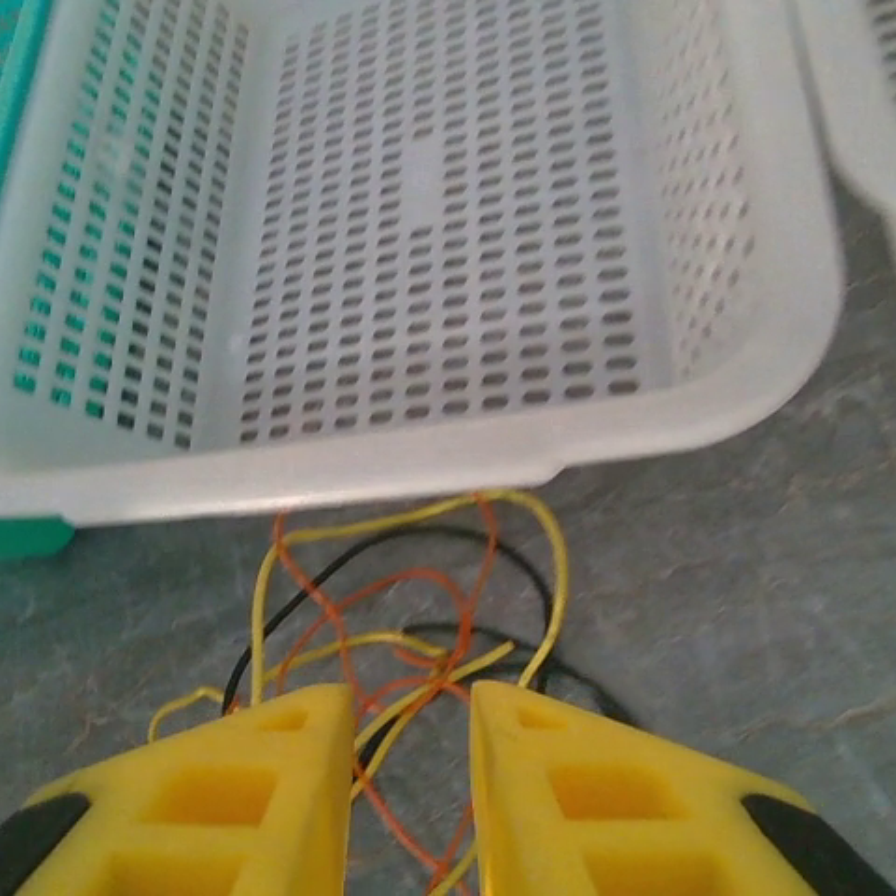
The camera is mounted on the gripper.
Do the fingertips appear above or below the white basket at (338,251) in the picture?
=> below
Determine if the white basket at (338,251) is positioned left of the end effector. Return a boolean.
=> true
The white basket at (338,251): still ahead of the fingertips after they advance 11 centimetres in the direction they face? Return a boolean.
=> true
